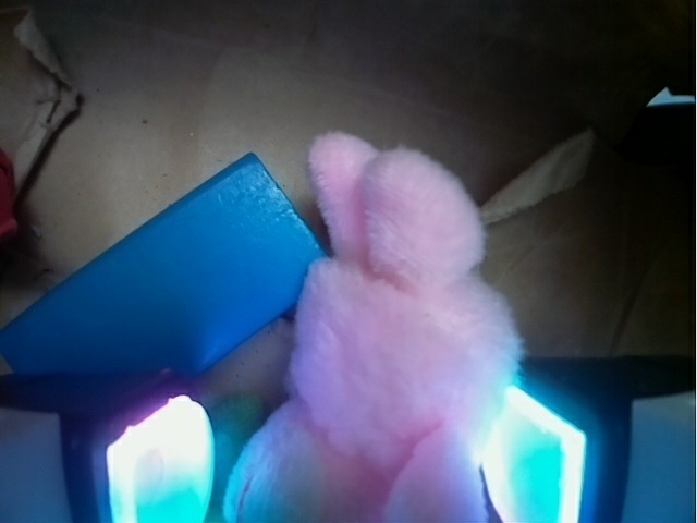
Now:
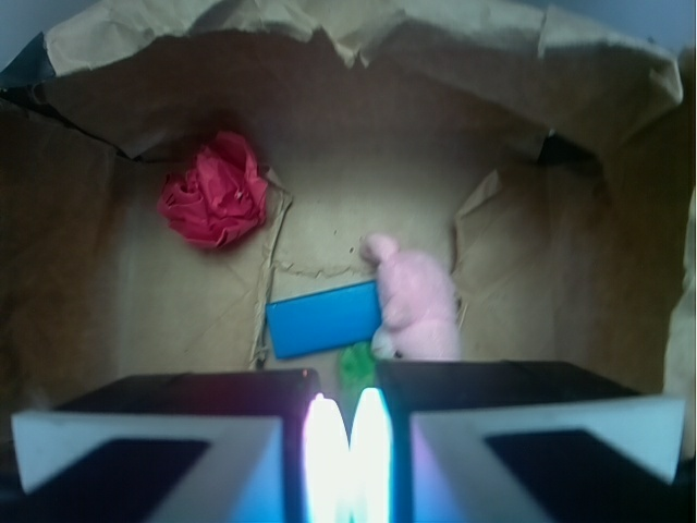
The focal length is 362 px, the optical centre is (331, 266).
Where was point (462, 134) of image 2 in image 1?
[496, 53]
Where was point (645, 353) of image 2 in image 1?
out of view
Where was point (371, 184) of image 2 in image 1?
[284, 112]
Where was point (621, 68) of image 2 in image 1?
out of view
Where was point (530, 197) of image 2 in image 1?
[597, 215]
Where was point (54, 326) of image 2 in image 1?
out of view
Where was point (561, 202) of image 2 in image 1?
[651, 236]
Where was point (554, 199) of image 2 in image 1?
[638, 229]
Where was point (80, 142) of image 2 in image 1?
out of view
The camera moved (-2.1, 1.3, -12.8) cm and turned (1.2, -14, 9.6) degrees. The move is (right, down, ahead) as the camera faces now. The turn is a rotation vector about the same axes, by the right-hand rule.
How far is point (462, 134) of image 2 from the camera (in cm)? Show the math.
Same point in image 1: (496, 53)
Lens distortion: too large to triangulate
Estimated depth ≈ 21.2 cm
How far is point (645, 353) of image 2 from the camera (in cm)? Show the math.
Same point in image 1: out of view, so can't triangulate
Estimated depth ≈ 14.9 cm
